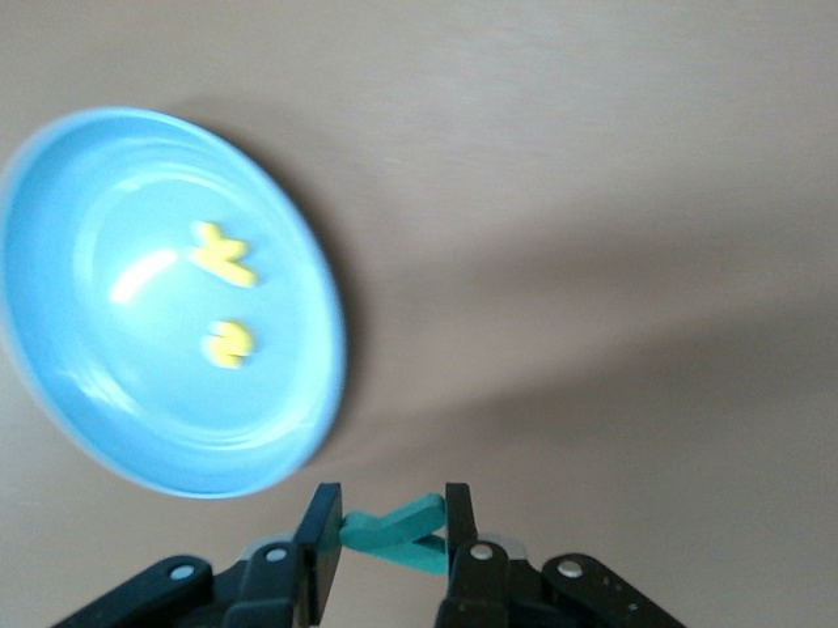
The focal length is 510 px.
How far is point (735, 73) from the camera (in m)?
0.182
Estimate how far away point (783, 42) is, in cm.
17.6
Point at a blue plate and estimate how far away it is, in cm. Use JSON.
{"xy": [173, 317], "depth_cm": 26.8}
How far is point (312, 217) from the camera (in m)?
0.237
